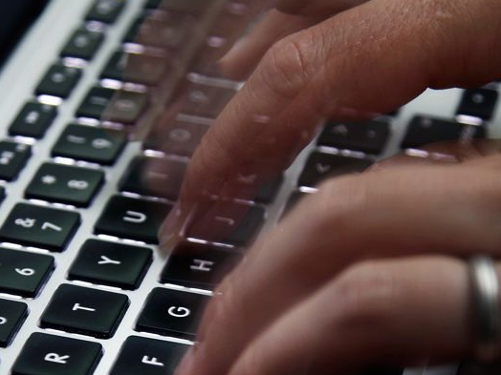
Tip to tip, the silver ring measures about 1.8 centimetres.
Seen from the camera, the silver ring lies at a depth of 28.4 centimetres.
